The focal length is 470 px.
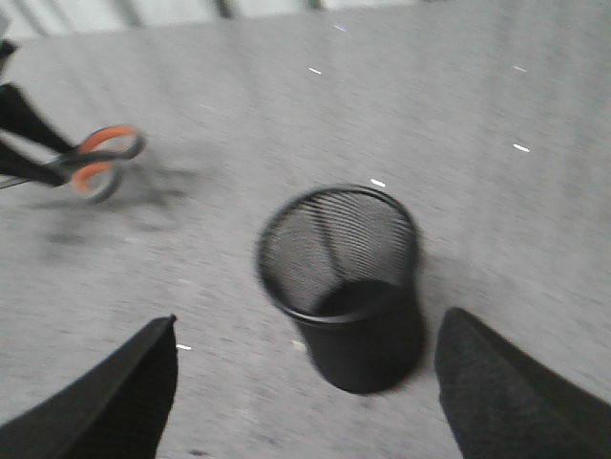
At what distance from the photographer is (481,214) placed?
353 millimetres

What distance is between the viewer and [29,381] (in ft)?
1.157

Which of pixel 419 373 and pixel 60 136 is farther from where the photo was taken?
pixel 60 136

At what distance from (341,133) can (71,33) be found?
23.03 inches

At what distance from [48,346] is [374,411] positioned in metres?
0.261

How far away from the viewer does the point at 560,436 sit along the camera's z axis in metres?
0.064

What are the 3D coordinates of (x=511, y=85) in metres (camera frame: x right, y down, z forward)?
(0.189, -0.125, 0.440)

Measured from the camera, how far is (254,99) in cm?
53.2

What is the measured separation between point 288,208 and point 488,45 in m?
0.340

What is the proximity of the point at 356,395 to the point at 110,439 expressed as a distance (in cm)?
23.0

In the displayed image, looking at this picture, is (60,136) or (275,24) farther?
(275,24)

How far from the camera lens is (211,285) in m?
0.370

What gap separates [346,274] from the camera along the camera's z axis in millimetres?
325

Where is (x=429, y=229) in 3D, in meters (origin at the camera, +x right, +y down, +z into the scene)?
(0.091, 0.008, 0.355)

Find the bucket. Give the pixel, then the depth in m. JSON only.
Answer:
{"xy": [344, 283], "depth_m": 0.328}

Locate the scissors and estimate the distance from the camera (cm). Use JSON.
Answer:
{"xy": [91, 163], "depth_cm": 39.5}

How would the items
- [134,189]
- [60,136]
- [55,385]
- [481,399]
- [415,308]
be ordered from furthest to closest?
1. [134,189]
2. [60,136]
3. [55,385]
4. [415,308]
5. [481,399]

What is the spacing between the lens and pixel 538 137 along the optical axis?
389 mm

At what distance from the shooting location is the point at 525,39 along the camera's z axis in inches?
18.88
